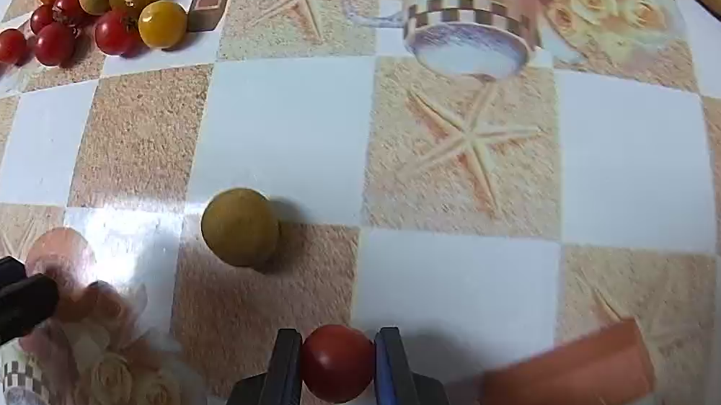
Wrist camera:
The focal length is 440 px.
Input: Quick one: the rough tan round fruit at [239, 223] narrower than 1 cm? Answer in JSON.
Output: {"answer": false}
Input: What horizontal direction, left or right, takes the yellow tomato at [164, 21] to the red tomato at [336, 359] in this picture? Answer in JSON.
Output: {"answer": "right"}
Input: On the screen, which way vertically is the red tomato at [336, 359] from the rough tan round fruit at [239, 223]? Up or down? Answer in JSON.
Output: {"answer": "down"}
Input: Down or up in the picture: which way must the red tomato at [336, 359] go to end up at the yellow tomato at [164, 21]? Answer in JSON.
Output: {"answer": "up"}
